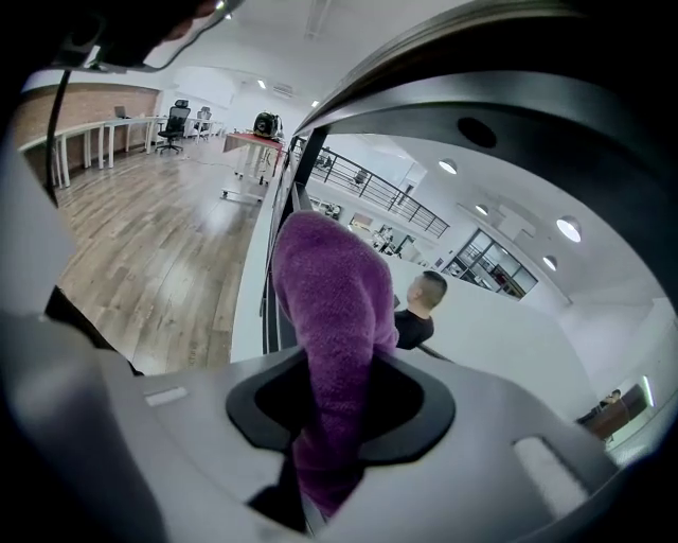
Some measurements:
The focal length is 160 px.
> So is the cloth seen at (331, 317) further from the camera than 4 centimetres, would you say? Reply YES or NO.
YES
> What is the distance between the point at (467, 204) and the point at (468, 295), measured point to point (cm)?
686.0 centimetres
> Estimate how far from the lens the point at (467, 204) is. I need it in cm.
557.7 centimetres
> How far does the point at (239, 250) sit from the cloth seen at (331, 317) (cm)?
136.9 centimetres
